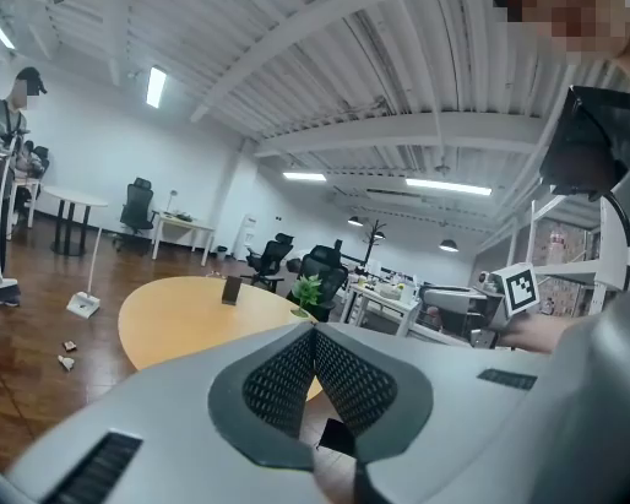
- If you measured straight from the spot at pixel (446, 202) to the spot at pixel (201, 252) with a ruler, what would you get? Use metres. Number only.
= 6.08
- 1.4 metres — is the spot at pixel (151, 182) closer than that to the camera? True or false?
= false
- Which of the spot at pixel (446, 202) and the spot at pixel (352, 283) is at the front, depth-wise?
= spot at pixel (352, 283)
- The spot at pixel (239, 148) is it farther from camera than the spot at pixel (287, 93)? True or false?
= true
